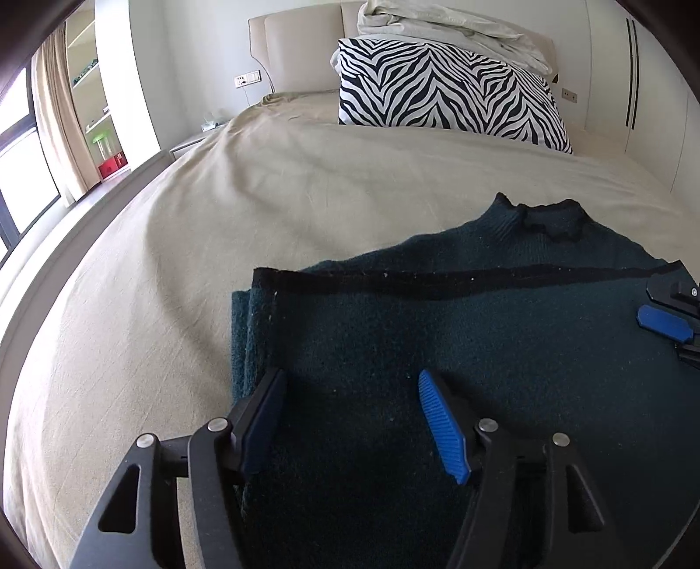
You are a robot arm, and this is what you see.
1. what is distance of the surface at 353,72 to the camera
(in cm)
About 43.6 centimeters.
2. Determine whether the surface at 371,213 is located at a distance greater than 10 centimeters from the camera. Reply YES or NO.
YES.
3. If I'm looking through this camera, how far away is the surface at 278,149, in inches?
About 14.9 inches.
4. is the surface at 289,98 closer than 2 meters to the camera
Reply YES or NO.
YES.
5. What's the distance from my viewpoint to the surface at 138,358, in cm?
About 12.8 centimeters.
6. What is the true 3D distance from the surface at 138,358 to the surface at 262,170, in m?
About 0.277 meters.
